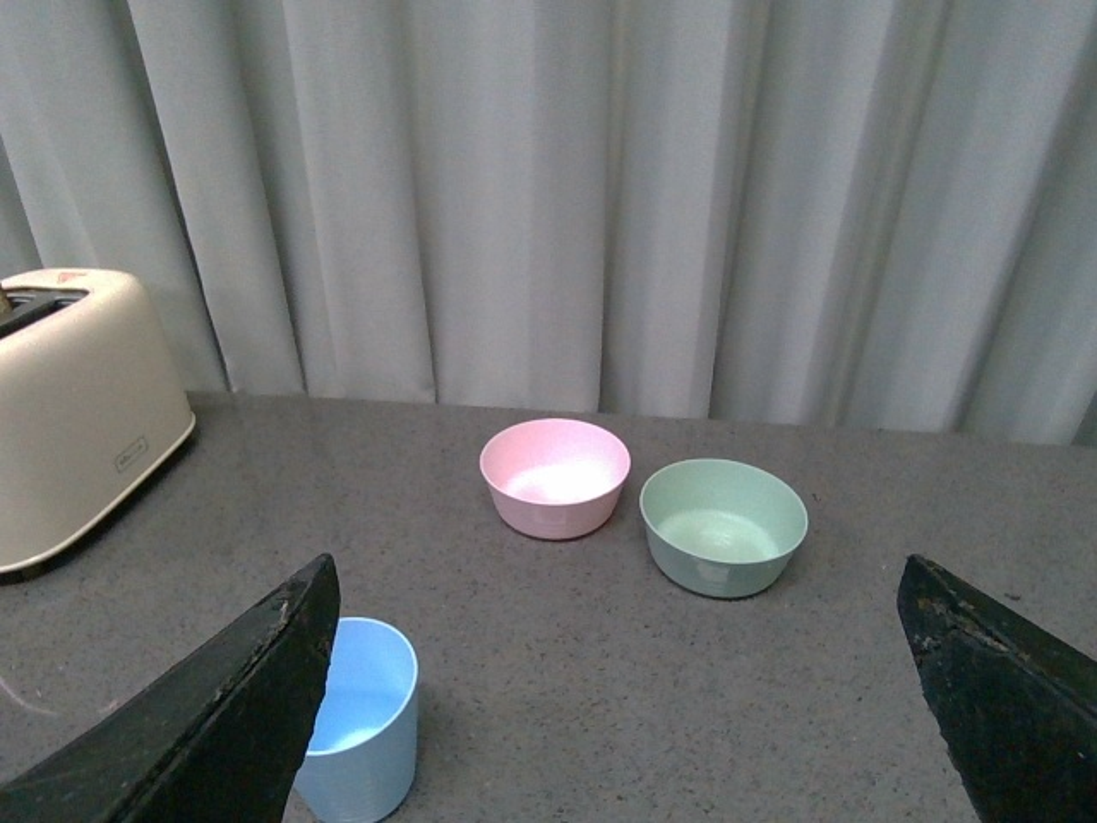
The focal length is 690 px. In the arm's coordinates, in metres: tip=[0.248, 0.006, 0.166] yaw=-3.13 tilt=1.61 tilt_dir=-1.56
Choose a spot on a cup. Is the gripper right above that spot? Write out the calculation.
Cup: pixel (355, 775)
Where the gripper would land: below the image
Offset right in the image ~ -0.102 m
Offset up in the image ~ 0.116 m
Image right, in the arm's axes = (cos(yaw), sin(yaw)) = (cos(-3.13), sin(-3.13)) = (-1.000, -0.012)
Image up, in the arm's axes = (-sin(yaw), cos(yaw)) = (0.012, -1.000)
Move = offset right * image right + offset up * image up = -0.102 * (-1.000, -0.012) + 0.116 * (0.012, -1.000) = (0.103, -0.115) m
Target = tip + move = (0.248, 0.006) + (0.103, -0.115) = (0.351, -0.109) m
Length of the move = sqrt(0.103**2 + (-0.115)**2) = 0.154 m
Lined up (within 0.02 m)? 0.154 >= 0.02, so no
